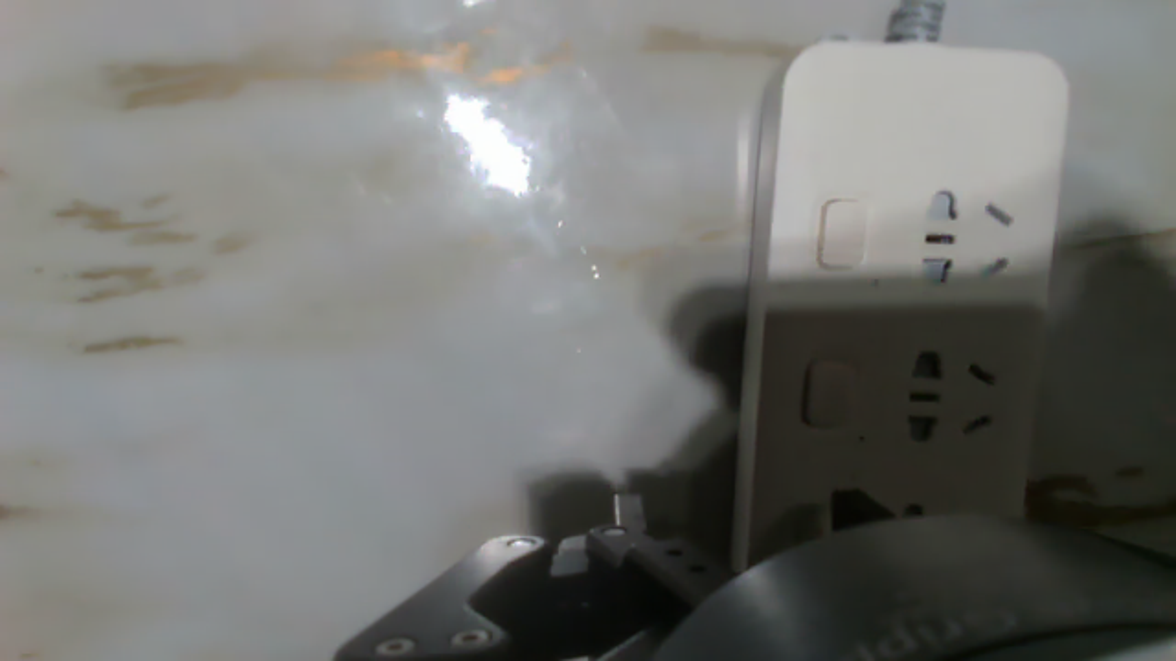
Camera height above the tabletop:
244 millimeters
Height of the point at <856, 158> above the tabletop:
29 millimeters
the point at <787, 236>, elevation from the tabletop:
29 millimeters
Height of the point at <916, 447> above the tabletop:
29 millimeters
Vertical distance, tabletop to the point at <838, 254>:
29 millimeters
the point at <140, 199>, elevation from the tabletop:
0 millimeters
